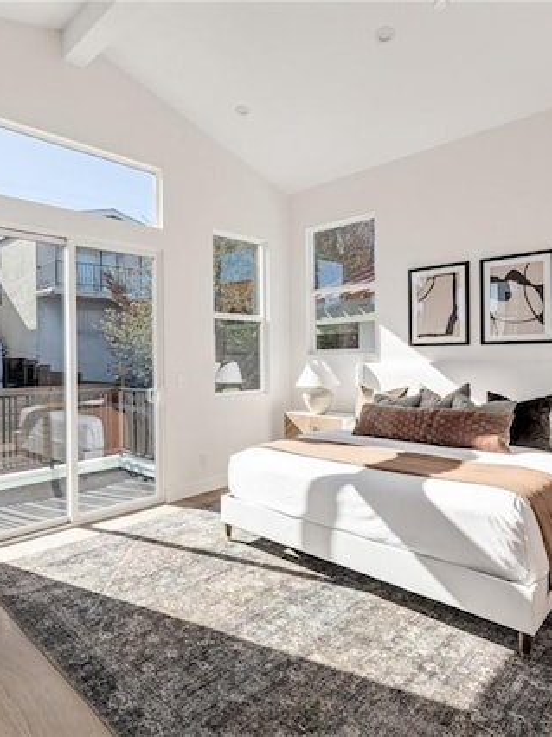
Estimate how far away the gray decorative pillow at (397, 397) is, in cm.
417.2
